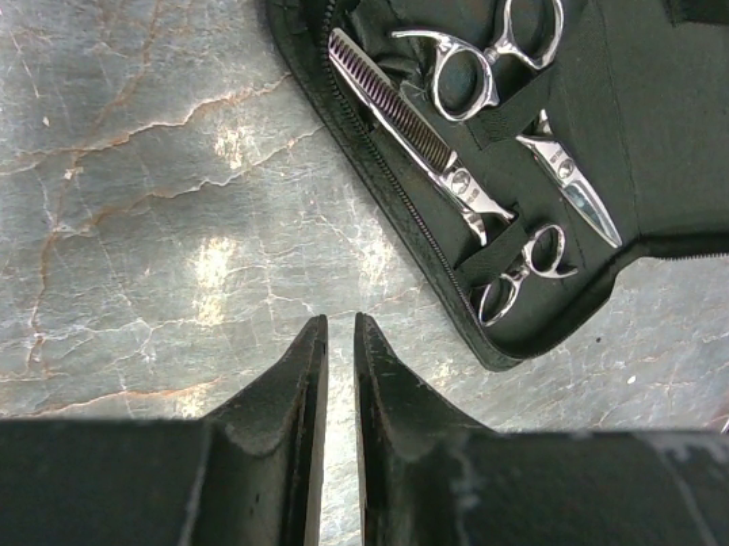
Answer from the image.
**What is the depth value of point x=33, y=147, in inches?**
Maybe 5.1 in.

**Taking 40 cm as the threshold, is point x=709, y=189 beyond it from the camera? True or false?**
false

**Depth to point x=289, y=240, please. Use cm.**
I'd estimate 18.0 cm.

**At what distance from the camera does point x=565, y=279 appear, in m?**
0.255 m or so.

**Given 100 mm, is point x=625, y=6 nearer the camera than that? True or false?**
false

